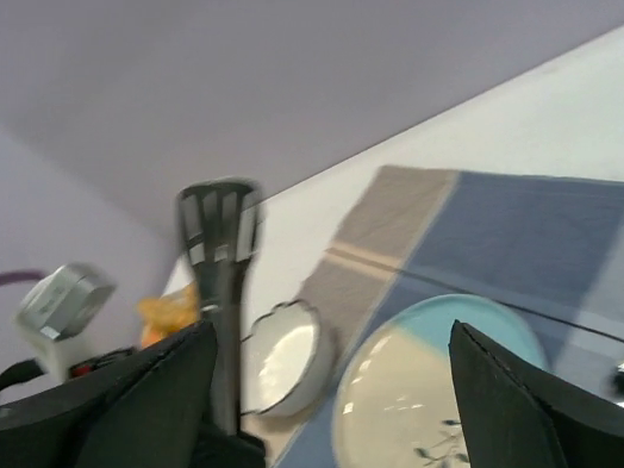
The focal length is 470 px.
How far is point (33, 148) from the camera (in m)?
0.854
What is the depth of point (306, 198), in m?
0.770
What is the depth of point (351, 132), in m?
0.715
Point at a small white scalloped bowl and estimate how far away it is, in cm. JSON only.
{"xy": [288, 347], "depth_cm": 57.6}
